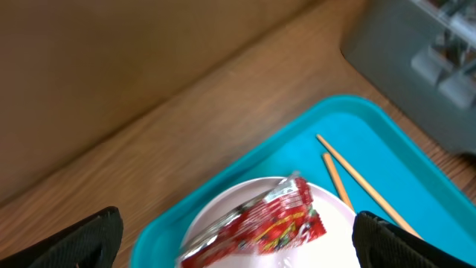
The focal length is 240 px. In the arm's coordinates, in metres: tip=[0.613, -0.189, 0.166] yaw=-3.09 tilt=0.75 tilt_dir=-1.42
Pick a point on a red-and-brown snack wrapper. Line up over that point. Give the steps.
Red-and-brown snack wrapper: at (273, 223)
Spot straight below the gripper: (249, 212)
Offset right in the picture ≈ 0.021 m
Offset up in the picture ≈ -0.009 m
Picture right, in the arm's axes = (cos(yaw), sin(yaw)) = (cos(-3.09), sin(-3.09)) = (-0.999, -0.052)
Picture up, in the arm's axes = (-sin(yaw), cos(yaw)) = (0.052, -0.999)
Move = offset right × picture right + offset up × picture up = 0.021 × (-0.999, -0.052) + (-0.009) × (0.052, -0.999) = (-0.021, 0.008) m
New position = tip + move = (0.613, -0.189) + (-0.021, 0.008) = (0.592, -0.181) m
Length of the move = √((-0.021)² + 0.008²) = 0.022 m
Lined up to begin with (within 0.02 m)? 0.022 ≥ 0.02, so no
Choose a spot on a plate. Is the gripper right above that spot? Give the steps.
Plate: at (329, 251)
Spot straight below the gripper: (249, 212)
Offset right in the picture ≈ 0.075 m
Offset up in the picture ≈ -0.037 m
Picture right, in the arm's axes = (cos(yaw), sin(yaw)) = (cos(-3.09), sin(-3.09)) = (-0.999, -0.052)
Picture up, in the arm's axes = (-sin(yaw), cos(yaw)) = (0.052, -0.999)
Move = offset right × picture right + offset up × picture up = 0.075 × (-0.999, -0.052) + (-0.037) × (0.052, -0.999) = (-0.077, 0.033) m
New position = tip + move = (0.613, -0.189) + (-0.077, 0.033) = (0.536, -0.156) m
Length of the move = √((-0.077)² + 0.033²) = 0.084 m
Lined up (within 0.02 m)? 0.084 ≥ 0.02, so no
